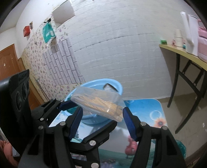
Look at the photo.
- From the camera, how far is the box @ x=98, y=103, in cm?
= 11.2
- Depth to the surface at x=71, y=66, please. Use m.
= 0.901
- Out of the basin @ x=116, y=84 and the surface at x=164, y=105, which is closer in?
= basin @ x=116, y=84
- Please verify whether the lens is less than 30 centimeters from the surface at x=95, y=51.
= no
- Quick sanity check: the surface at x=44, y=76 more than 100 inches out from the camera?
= no
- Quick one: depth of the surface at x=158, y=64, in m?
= 0.629
